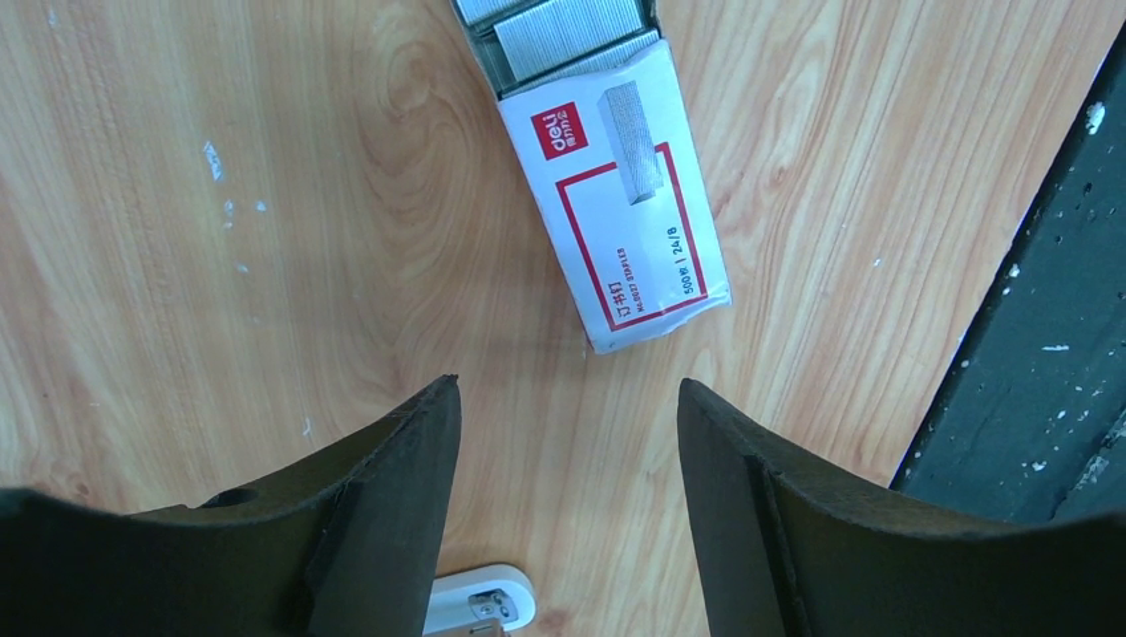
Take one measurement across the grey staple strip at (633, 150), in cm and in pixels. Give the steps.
Real size: about 2.5 cm
Endpoints: (614, 86), (648, 198)
Apparent size = sqrt((648 - 614)^2 + (198 - 86)^2) = 117 px
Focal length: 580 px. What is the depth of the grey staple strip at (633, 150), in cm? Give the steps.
Distance = focal length * real size / apparent size = 580 * 2.5 / 117 = 12.4 cm
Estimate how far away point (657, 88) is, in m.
0.121
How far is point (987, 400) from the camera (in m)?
0.187
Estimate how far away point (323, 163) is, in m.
0.135
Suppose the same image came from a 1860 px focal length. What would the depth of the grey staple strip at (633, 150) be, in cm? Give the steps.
Distance = focal length * real size / apparent size = 1860 * 2.5 / 117 = 39.7 cm
